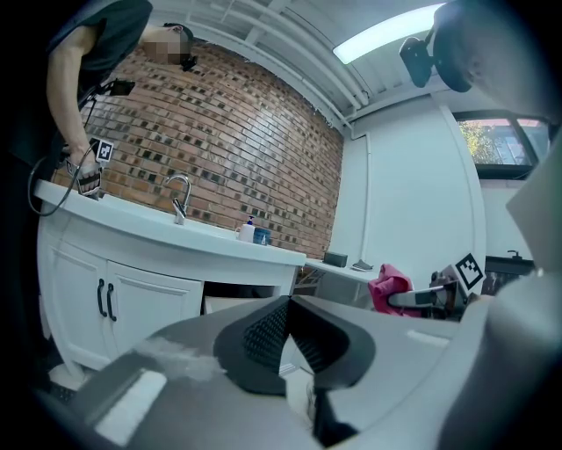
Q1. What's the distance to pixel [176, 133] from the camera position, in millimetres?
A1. About 589 mm from the camera.

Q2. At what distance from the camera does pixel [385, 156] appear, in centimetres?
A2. It's 107.7 cm away.

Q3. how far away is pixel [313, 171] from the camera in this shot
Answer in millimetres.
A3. It's 1228 mm away.

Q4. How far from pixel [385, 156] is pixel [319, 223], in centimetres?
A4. Around 102.4 cm, point to point.

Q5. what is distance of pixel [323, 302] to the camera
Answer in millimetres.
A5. Somewhere near 98 mm.

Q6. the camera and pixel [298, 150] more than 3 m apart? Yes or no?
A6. no

